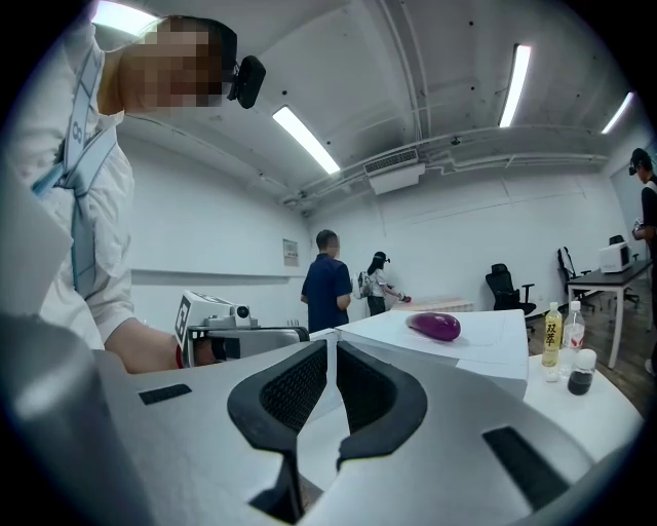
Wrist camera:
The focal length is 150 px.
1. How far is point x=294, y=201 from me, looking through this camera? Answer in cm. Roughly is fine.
approximately 311 centimetres
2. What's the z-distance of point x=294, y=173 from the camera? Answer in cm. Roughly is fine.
approximately 262 centimetres
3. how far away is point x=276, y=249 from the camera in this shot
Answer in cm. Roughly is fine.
approximately 284 centimetres
